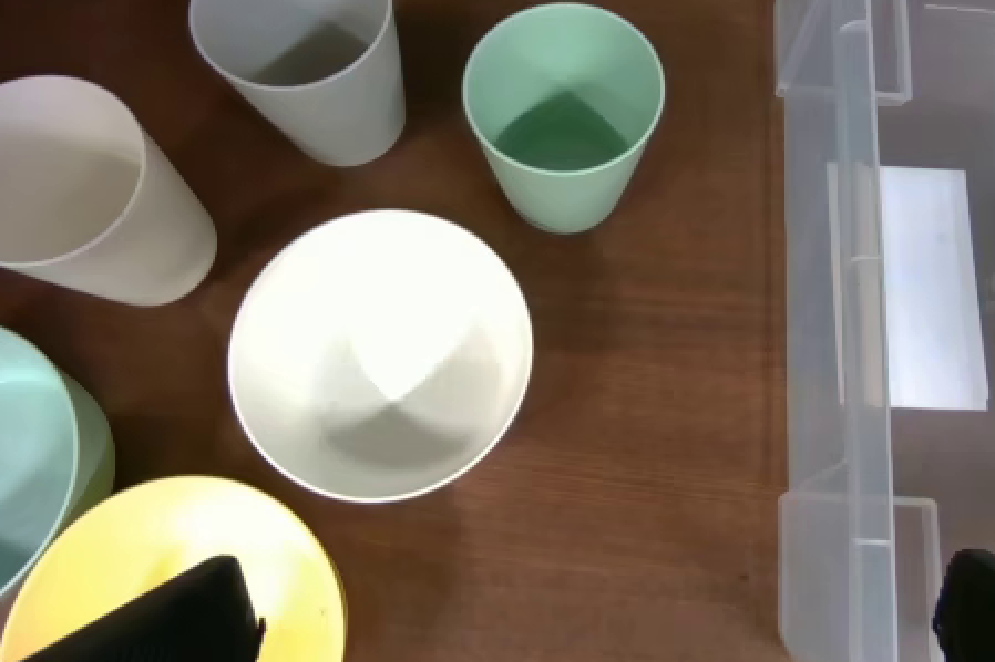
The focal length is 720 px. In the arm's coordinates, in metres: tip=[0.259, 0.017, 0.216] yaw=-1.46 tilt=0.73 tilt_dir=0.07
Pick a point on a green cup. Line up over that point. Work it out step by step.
Green cup: at (566, 85)
Spot straight below the gripper: (577, 557)
Error right in the image: about -0.011 m
Error up in the image: about 0.209 m
Image right, in the arm's axes = (cos(yaw), sin(yaw)) = (cos(-1.46), sin(-1.46)) = (0.111, -0.994)
Image up, in the arm's axes = (-sin(yaw), cos(yaw)) = (0.994, 0.111)
Move = error right * image right + error up * image up = -0.011 * (0.111, -0.994) + 0.209 * (0.994, 0.111) = (0.207, 0.034) m
Target = tip + move = (0.259, 0.017) + (0.207, 0.034) = (0.466, 0.051) m
Length of the move = sqrt(0.207^2 + 0.034^2) = 0.210 m
Lined up to begin with (within 0.02 m)? 0.210 >= 0.02, so no
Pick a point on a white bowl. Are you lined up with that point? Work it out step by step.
White bowl: at (384, 335)
Spot straight below the gripper: (577, 557)
Error right in the image: about -0.092 m
Error up in the image: about 0.097 m
Image right, in the arm's axes = (cos(yaw), sin(yaw)) = (cos(-1.46), sin(-1.46)) = (0.111, -0.994)
Image up, in the arm's axes = (-sin(yaw), cos(yaw)) = (0.994, 0.111)
Move = error right * image right + error up * image up = -0.092 * (0.111, -0.994) + 0.097 * (0.994, 0.111) = (0.086, 0.102) m
Target = tip + move = (0.259, 0.017) + (0.086, 0.102) = (0.345, 0.119) m
Length of the move = sqrt(0.086^2 + 0.102^2) = 0.133 m
Lined up (within 0.02 m)? 0.133 >= 0.02, so no
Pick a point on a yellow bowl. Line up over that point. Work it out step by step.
Yellow bowl: at (182, 521)
Spot straight below the gripper: (577, 557)
Error right in the image: about -0.160 m
Error up in the image: about 0.012 m
Image right, in the arm's axes = (cos(yaw), sin(yaw)) = (cos(-1.46), sin(-1.46)) = (0.111, -0.994)
Image up, in the arm's axes = (-sin(yaw), cos(yaw)) = (0.994, 0.111)
Move = error right * image right + error up * image up = -0.160 * (0.111, -0.994) + 0.012 * (0.994, 0.111) = (-0.006, 0.160) m
Target = tip + move = (0.259, 0.017) + (-0.006, 0.160) = (0.253, 0.177) m
Length of the move = sqrt((-0.006)^2 + 0.160^2) = 0.160 m
Lined up to begin with (within 0.02 m)? 0.160 >= 0.02, so no
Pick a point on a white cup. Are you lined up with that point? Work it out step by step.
White cup: at (289, 5)
Spot straight below the gripper: (577, 557)
Error right in the image: about -0.135 m
Error up in the image: about 0.234 m
Image right, in the arm's axes = (cos(yaw), sin(yaw)) = (cos(-1.46), sin(-1.46)) = (0.111, -0.994)
Image up, in the arm's axes = (-sin(yaw), cos(yaw)) = (0.994, 0.111)
Move = error right * image right + error up * image up = -0.135 * (0.111, -0.994) + 0.234 * (0.994, 0.111) = (0.218, 0.160) m
Target = tip + move = (0.259, 0.017) + (0.218, 0.160) = (0.477, 0.177) m
Length of the move = sqrt(0.218^2 + 0.160^2) = 0.270 m
Lined up (within 0.02 m)? 0.270 >= 0.02, so no
